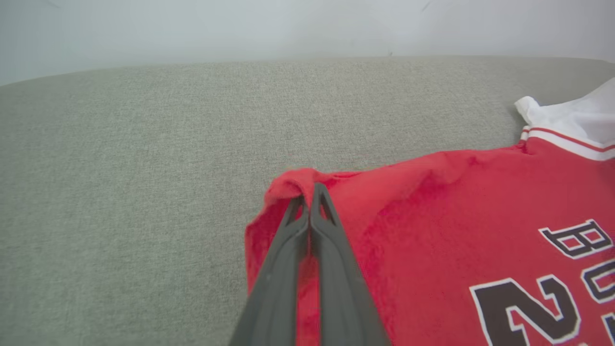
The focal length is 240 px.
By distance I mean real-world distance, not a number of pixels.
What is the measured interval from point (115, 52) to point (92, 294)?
39.2 centimetres

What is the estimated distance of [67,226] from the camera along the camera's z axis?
15.0 centimetres

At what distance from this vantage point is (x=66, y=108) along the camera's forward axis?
0.678 feet

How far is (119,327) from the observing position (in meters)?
0.124

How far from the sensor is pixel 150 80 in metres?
0.234

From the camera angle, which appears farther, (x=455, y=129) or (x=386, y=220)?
(x=455, y=129)

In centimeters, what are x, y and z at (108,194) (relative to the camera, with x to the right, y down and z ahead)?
(-14.1, 2.0, 16.2)

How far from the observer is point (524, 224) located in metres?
0.167

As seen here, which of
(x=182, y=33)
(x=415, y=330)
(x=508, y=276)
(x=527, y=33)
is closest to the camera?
(x=415, y=330)

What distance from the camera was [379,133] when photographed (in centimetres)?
20.6

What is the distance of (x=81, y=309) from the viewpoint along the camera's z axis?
127 mm

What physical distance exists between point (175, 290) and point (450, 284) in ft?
0.548

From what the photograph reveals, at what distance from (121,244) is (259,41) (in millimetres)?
362

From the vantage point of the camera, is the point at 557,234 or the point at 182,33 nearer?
the point at 557,234

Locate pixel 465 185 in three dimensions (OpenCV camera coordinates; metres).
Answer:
(0.123, 0.015, 0.178)

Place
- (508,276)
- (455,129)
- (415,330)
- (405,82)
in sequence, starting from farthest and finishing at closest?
1. (405,82)
2. (455,129)
3. (508,276)
4. (415,330)

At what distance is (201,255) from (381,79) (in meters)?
0.238

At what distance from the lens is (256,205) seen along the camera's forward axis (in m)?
0.163

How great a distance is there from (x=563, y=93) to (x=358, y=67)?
0.270 meters

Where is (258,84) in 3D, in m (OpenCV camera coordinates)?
(-0.048, -0.082, 0.234)

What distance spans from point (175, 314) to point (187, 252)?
0.113ft

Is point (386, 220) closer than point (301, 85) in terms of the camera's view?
Yes

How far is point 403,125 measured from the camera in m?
0.214
